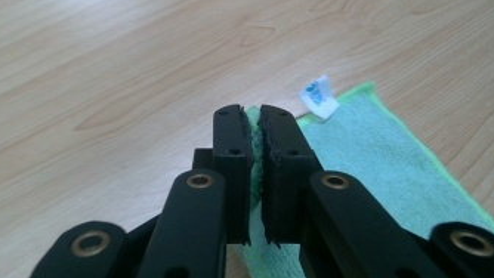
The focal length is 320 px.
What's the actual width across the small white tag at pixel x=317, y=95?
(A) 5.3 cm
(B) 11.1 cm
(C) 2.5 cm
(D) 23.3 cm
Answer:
(C)
